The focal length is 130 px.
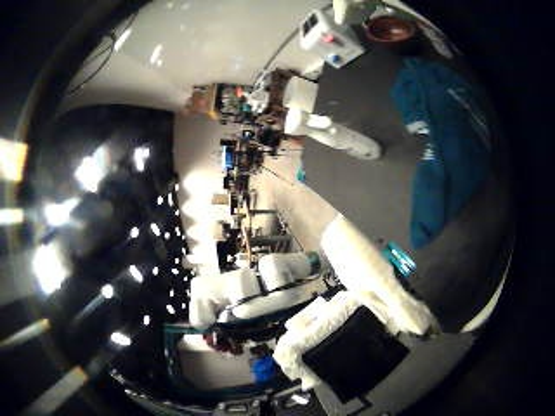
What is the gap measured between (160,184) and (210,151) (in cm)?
241.3

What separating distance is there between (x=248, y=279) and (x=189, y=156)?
609.9cm

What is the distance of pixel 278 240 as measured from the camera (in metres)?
2.23

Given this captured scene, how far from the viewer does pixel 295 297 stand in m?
0.33

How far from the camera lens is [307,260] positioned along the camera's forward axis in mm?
422

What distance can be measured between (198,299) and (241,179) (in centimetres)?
555.8

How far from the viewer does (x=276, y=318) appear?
43.1 cm

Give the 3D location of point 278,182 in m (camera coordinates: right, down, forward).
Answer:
(0.067, -0.498, 2.888)

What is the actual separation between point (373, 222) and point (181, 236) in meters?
7.42

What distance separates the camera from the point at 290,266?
39.1 cm

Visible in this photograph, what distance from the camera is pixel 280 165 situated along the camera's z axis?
9.311ft

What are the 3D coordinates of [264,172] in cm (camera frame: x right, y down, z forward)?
(-32.3, -97.5, 381.8)

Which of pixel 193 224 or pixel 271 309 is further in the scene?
pixel 193 224

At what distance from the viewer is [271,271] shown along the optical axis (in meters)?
0.36

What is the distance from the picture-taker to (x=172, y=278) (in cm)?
414.8

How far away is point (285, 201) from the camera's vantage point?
2570 millimetres

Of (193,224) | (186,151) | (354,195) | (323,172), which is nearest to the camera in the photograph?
(354,195)

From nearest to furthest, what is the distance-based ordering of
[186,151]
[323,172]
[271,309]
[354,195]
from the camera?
[271,309] → [354,195] → [323,172] → [186,151]

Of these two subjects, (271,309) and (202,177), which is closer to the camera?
(271,309)

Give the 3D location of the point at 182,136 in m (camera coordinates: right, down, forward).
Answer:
(-3.821, -2.867, 4.283)

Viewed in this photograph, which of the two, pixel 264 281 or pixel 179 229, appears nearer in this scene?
pixel 264 281

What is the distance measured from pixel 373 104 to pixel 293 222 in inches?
81.37

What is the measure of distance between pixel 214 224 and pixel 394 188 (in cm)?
684.2
